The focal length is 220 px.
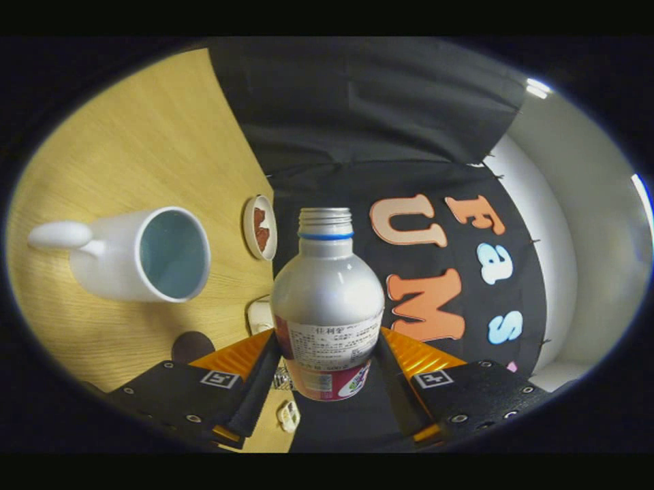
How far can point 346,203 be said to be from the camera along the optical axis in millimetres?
942

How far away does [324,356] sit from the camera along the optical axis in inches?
4.08

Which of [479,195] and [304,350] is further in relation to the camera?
[479,195]

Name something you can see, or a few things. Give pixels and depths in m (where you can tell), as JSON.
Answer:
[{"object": "bottle", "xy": [327, 299], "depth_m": 0.098}, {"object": "wooden table", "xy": [152, 136]}, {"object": "coaster", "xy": [259, 227], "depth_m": 0.577}, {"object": "white cup", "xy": [142, 256]}]

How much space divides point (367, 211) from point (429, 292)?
0.464 meters

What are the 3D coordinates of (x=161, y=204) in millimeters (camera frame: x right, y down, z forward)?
(-191, -57, 204)

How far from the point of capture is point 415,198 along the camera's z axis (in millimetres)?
955

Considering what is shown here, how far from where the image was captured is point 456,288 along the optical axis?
803 mm

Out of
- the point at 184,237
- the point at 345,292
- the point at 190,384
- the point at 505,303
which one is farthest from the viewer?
the point at 505,303

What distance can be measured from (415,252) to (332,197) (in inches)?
17.21

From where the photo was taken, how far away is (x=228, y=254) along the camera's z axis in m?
0.408

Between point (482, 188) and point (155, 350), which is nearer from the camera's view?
point (155, 350)

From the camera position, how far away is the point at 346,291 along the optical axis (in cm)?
10.1

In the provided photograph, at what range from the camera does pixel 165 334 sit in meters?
0.191

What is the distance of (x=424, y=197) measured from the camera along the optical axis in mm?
952

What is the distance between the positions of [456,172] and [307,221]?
1213mm

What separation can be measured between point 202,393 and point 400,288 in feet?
2.804

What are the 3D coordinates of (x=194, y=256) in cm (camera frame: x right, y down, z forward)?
(-9.9, 0.9, 14.7)
